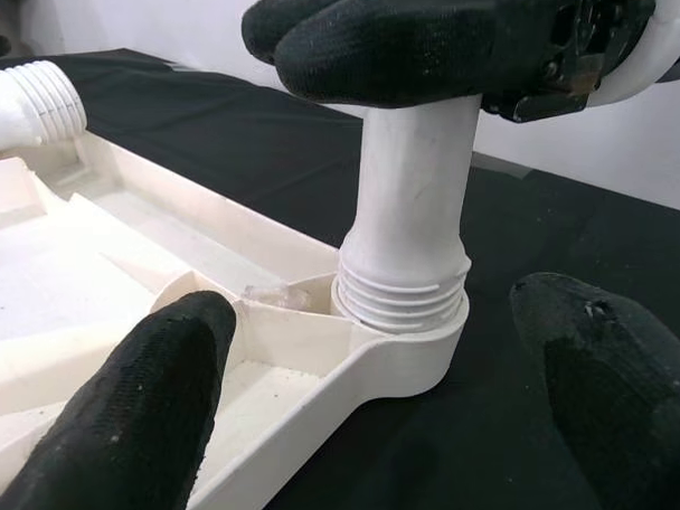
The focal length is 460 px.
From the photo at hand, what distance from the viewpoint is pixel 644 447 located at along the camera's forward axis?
6.1cm

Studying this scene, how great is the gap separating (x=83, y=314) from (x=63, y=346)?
3.5 cm

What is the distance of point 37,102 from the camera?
28.7cm

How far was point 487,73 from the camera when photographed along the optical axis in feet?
0.304

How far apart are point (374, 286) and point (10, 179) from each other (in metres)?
0.241

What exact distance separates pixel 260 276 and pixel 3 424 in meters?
0.127

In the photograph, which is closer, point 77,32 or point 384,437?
point 384,437

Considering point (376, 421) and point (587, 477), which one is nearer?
point (587, 477)

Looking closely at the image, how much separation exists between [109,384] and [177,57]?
74.9 cm

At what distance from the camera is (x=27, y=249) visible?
24.6cm

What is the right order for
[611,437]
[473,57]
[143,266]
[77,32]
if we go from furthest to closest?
[77,32]
[143,266]
[473,57]
[611,437]

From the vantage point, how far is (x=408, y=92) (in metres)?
0.085

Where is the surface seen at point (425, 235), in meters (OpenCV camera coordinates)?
(0.030, -0.007, 0.156)

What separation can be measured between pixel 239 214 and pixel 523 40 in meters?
0.186

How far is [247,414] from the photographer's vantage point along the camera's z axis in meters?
0.176

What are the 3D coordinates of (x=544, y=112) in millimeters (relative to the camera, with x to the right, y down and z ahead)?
(54, -37, 118)

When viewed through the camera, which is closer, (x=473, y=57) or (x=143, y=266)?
(x=473, y=57)

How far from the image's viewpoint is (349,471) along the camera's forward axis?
164 mm

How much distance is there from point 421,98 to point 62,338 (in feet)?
0.532

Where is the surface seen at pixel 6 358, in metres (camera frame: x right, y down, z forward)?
(-0.122, 0.038, 0.169)

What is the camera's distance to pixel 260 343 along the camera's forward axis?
19.1cm

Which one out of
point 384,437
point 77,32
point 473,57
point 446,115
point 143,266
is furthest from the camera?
point 77,32

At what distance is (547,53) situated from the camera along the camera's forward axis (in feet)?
0.328
